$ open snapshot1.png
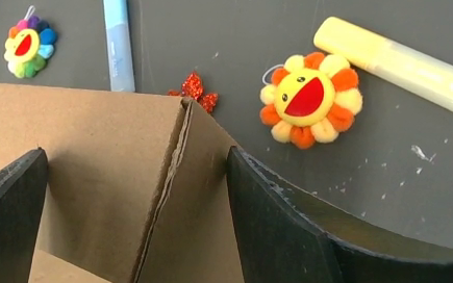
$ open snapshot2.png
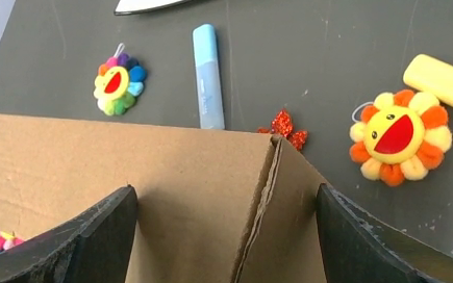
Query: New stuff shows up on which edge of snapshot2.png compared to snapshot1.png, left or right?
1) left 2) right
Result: 1)
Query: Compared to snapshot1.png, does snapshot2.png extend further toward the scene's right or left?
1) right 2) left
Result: 2)
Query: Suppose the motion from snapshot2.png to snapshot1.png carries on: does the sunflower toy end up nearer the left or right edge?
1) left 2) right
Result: 1)
